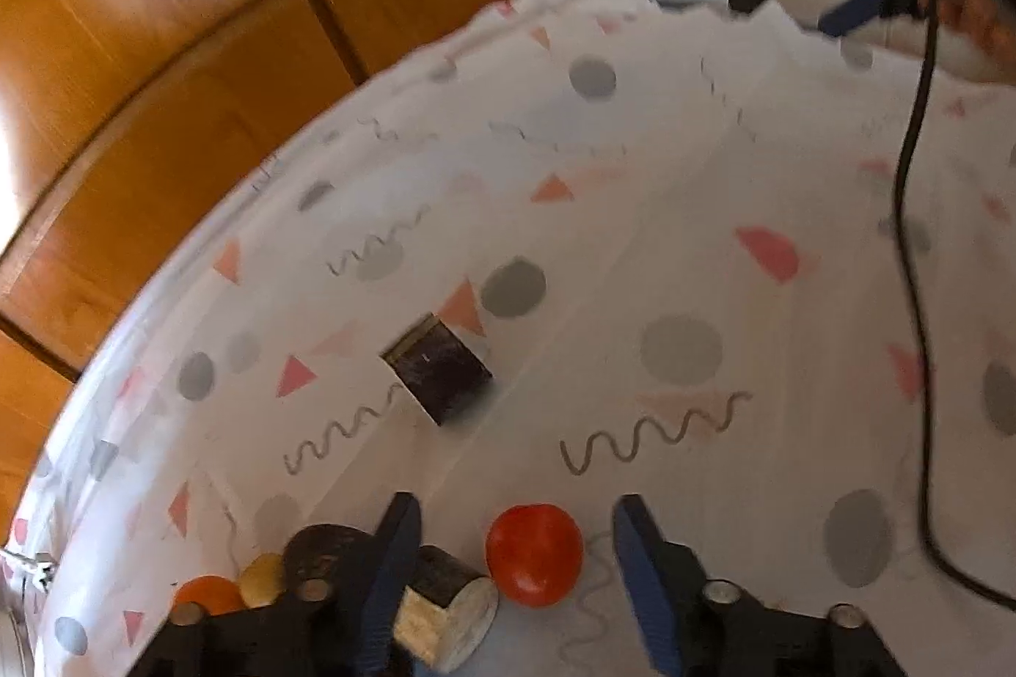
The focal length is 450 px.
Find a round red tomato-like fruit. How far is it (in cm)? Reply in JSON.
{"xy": [532, 543], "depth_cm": 12.0}
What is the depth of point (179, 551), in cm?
17.7
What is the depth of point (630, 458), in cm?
14.5
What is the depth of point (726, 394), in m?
0.145
